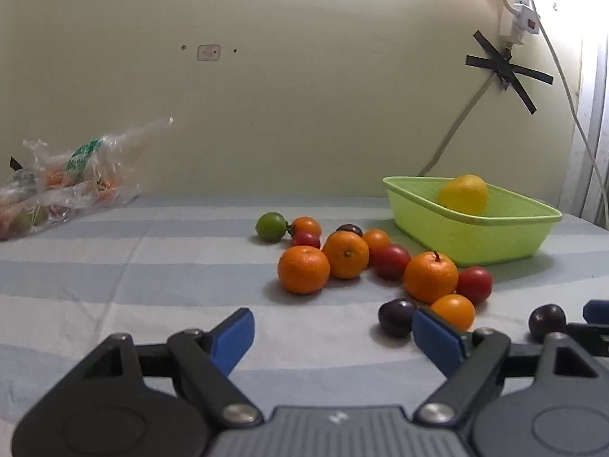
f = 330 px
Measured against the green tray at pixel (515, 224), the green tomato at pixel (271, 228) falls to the left in the image.
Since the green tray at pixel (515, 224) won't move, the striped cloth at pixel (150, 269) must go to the right in the image to meet it.
